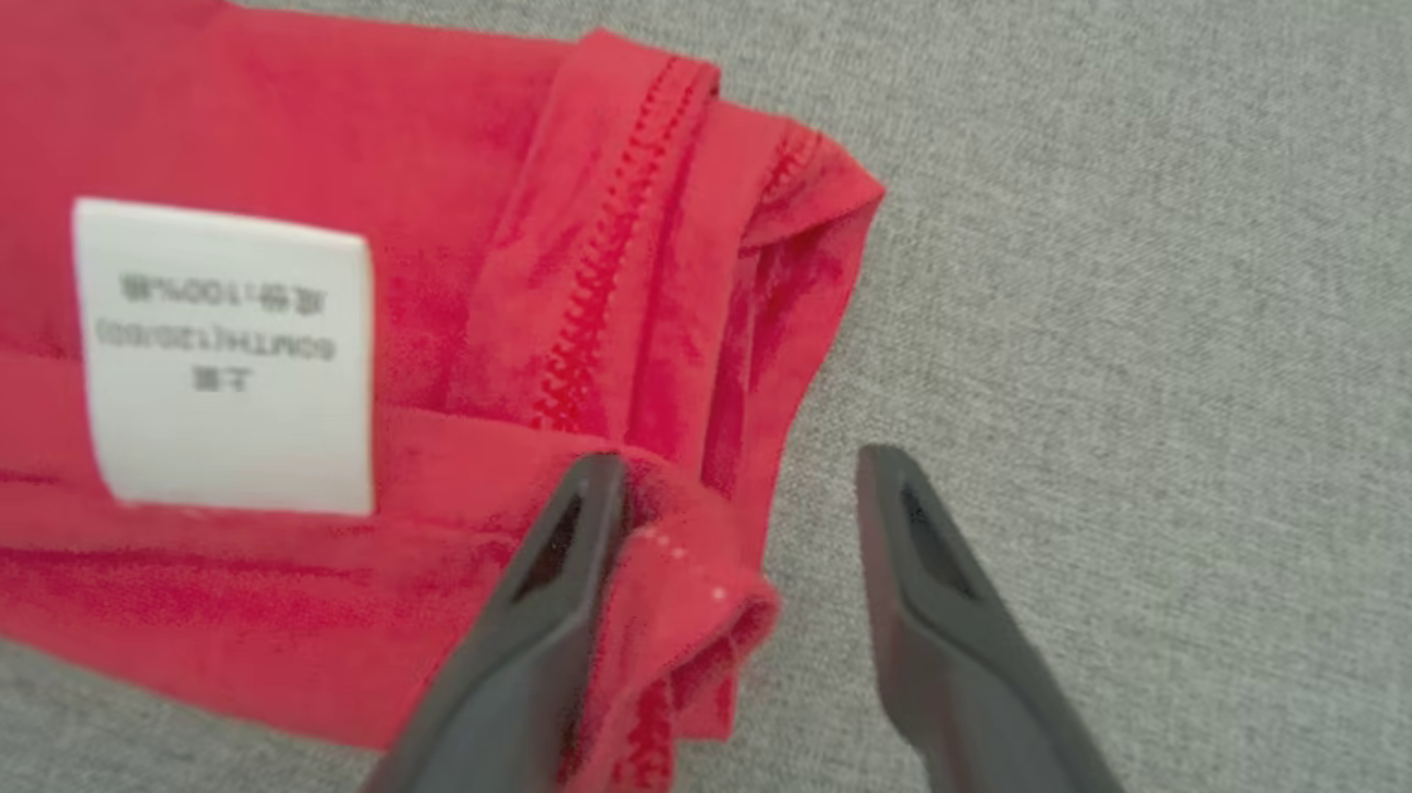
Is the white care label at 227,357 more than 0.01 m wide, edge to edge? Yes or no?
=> Yes
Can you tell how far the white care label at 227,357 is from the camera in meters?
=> 0.092 m
